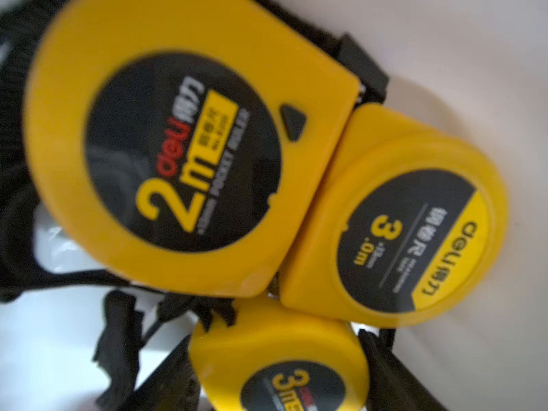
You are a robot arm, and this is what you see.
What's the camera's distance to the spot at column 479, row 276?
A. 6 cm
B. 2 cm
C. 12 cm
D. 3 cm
A
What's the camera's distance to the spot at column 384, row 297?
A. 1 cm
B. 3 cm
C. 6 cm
C
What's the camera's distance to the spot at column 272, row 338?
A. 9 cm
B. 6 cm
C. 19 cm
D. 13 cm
B
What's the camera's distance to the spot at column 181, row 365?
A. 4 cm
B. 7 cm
B
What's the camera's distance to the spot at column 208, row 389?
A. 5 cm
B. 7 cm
B
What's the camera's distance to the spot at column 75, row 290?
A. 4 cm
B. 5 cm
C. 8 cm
C
